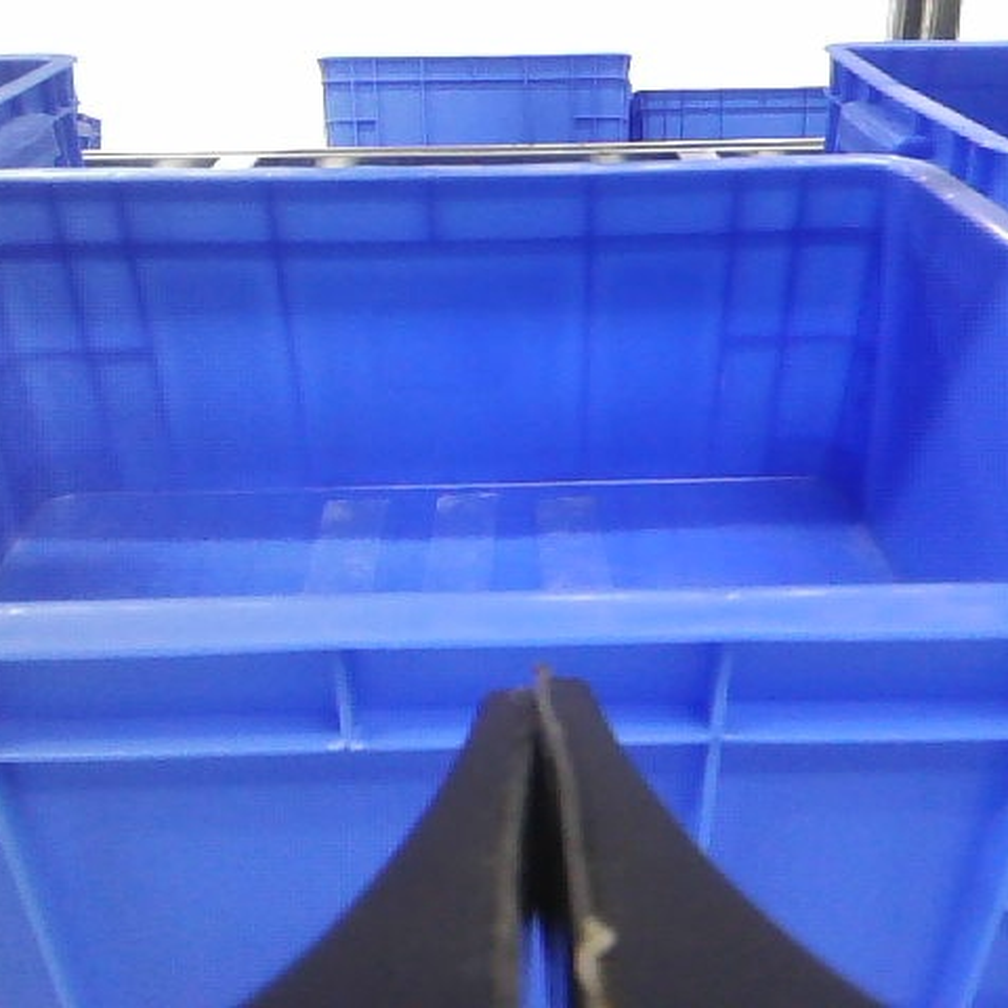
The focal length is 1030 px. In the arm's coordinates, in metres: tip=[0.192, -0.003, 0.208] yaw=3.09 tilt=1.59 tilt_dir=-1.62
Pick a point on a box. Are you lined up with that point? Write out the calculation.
Box: pixel (481, 624)
Going straight down, the gripper lands at: (546, 906)
Gap right in the image ~ -0.010 m
Gap up in the image ~ 0.060 m
Image right, in the arm's axes = (cos(yaw), sin(yaw)) = (cos(3.09), sin(3.09)) = (-0.999, 0.052)
Image up, in the arm's axes = (-sin(yaw), cos(yaw)) = (-0.052, -0.999)
Move = gap right * image right + gap up * image up = -0.010 * (-0.999, 0.052) + 0.060 * (-0.052, -0.999) = (0.007, -0.060) m
New position = tip + move = (0.192, -0.003) + (0.007, -0.060) = (0.199, -0.063) m
Distance to move = sqrt(0.007**2 + (-0.060)**2) = 0.060 m
Lined up (within 0.02 m)? 0.060 >= 0.02, so no
